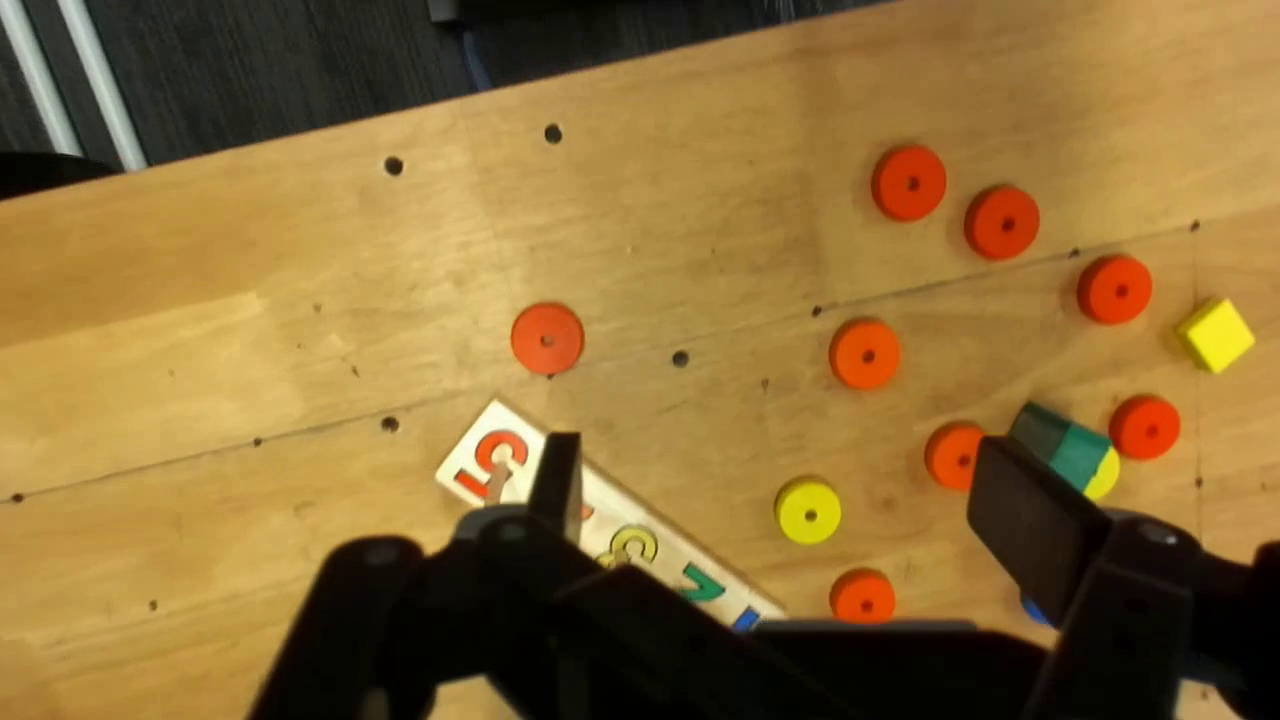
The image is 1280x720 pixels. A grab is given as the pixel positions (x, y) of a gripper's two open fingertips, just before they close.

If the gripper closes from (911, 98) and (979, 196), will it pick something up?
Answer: No

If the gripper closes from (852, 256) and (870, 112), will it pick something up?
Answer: No

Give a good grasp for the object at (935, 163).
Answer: [[898, 243], [909, 126]]

